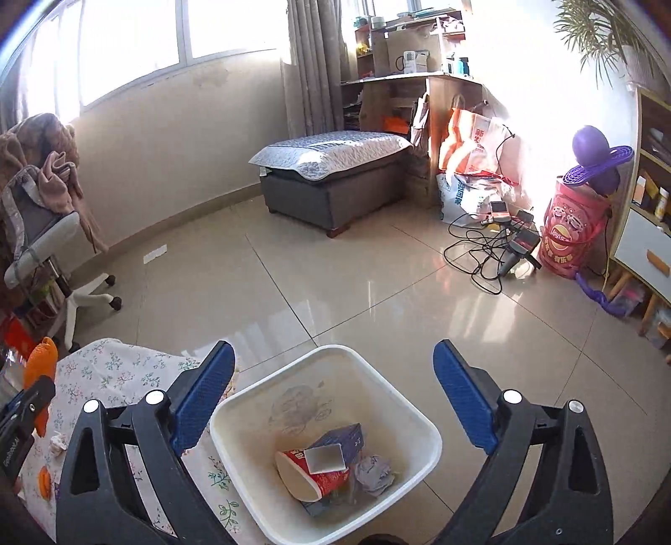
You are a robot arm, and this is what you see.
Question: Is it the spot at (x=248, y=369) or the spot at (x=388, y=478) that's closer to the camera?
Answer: spot at (x=388, y=478)

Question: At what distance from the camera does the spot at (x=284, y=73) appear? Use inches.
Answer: 46.3

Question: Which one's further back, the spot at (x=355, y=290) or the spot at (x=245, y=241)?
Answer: spot at (x=245, y=241)

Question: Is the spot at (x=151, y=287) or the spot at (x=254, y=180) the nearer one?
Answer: spot at (x=151, y=287)

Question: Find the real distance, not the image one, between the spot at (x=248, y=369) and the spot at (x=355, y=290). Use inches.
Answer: 16.0

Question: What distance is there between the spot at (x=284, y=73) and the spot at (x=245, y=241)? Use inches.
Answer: 41.0

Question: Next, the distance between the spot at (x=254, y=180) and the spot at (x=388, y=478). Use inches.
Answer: 70.8

